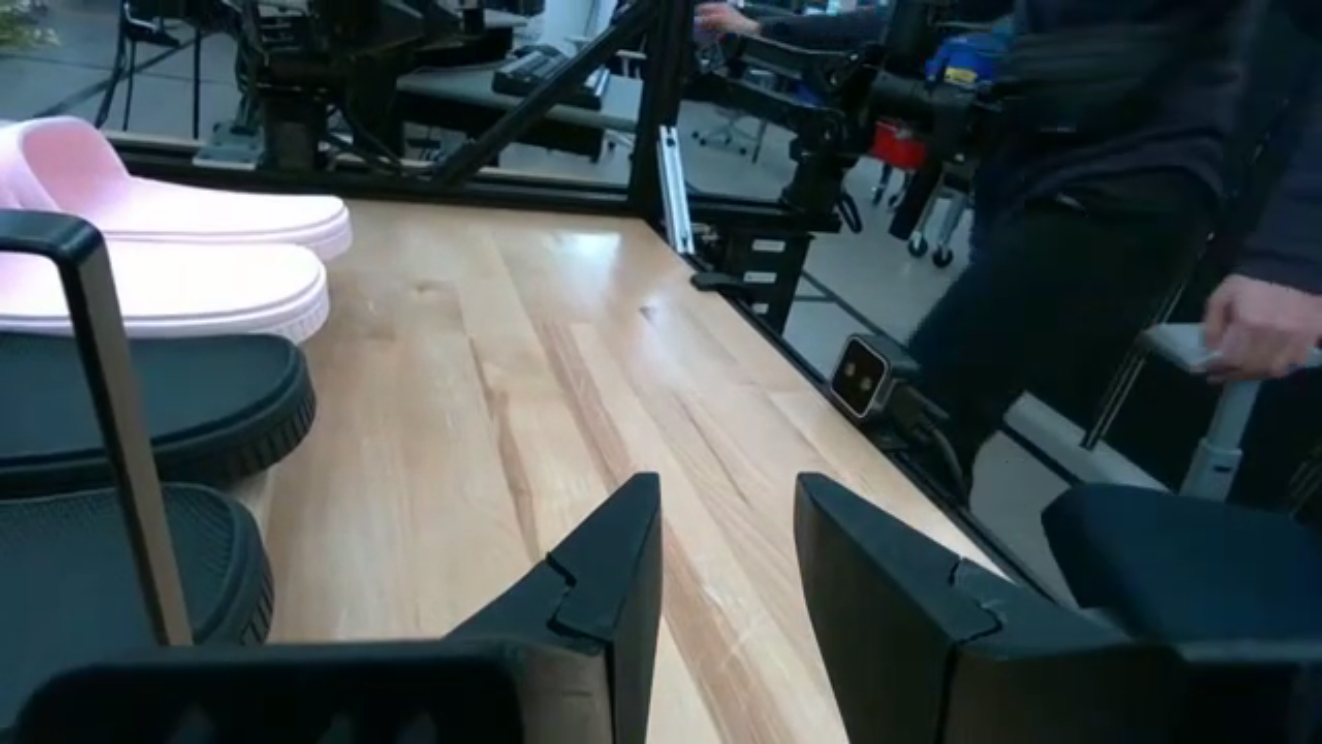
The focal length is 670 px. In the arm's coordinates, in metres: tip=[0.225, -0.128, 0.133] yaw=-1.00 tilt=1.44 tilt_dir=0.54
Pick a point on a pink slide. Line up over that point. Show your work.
Pink slide: at (67, 176)
Where the gripper would land: below the picture
Error right in the picture ~ -0.325 m
Error up in the picture ~ 0.278 m
Picture right, in the arm's axes = (cos(yaw), sin(yaw)) = (cos(-1.00), sin(-1.00)) = (0.540, -0.841)
Picture up, in the arm's axes = (-sin(yaw), cos(yaw)) = (0.841, 0.540)
Move = error right * picture right + error up * picture up = -0.325 * (0.540, -0.841) + 0.278 * (0.841, 0.540) = (0.058, 0.423) m
New position = tip + move = (0.225, -0.128) + (0.058, 0.423) = (0.283, 0.295) m
Distance to move = sqrt(0.058**2 + 0.423**2) = 0.427 m
Lined up before moving (within 0.02 m)? 0.427 >= 0.02, so no
